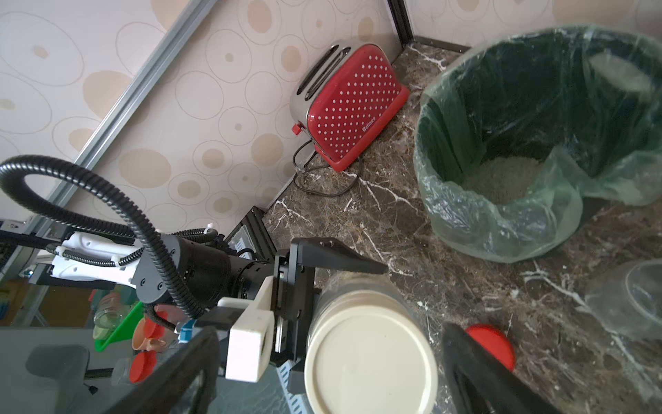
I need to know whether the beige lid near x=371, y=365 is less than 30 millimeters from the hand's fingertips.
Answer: no
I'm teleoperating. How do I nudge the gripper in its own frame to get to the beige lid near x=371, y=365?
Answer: right by 25 millimeters / down by 58 millimeters / forward by 24 millimeters
